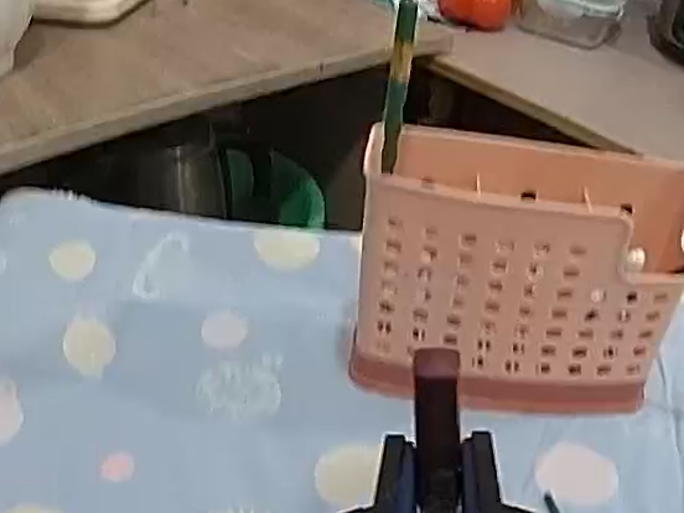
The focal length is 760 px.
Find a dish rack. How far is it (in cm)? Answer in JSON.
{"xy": [537, 260], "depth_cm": 39.6}
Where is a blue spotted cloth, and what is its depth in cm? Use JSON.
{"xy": [130, 412], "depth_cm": 40.6}
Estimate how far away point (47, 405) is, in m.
0.396
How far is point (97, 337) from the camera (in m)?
0.444
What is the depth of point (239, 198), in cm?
92.5
